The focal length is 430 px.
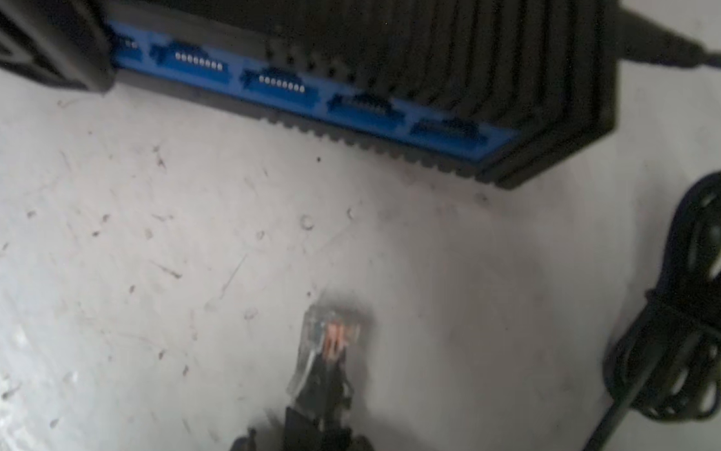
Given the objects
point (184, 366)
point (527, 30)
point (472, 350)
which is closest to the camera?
point (527, 30)

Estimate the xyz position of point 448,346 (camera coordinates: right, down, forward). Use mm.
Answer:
(22, 29, 116)

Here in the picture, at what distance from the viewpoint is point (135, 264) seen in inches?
3.62

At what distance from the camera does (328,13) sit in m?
0.059

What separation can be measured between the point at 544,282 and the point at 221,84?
0.099 meters

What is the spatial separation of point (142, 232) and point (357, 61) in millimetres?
63

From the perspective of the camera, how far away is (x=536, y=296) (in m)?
0.125

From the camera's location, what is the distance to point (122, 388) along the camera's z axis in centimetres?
9.0

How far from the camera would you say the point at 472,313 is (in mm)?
119

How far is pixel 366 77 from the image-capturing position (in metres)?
0.061

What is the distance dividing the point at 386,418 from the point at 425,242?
4.2 centimetres

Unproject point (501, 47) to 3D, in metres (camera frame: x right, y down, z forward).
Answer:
(0.020, -0.024, 0.064)

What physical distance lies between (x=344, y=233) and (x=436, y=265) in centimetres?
2.6

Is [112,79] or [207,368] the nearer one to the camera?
[112,79]

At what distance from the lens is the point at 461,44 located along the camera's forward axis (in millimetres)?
63

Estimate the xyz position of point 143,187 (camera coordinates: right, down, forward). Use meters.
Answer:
(-0.050, -0.008, 0.094)

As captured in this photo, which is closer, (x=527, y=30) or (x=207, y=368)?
(x=527, y=30)

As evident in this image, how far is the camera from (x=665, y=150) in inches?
5.68

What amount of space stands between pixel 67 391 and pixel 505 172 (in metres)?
0.098

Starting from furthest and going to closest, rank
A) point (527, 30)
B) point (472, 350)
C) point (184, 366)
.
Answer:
point (472, 350)
point (184, 366)
point (527, 30)

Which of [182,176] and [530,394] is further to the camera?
[530,394]

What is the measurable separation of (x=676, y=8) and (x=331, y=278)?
0.456 feet

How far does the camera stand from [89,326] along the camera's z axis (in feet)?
0.289
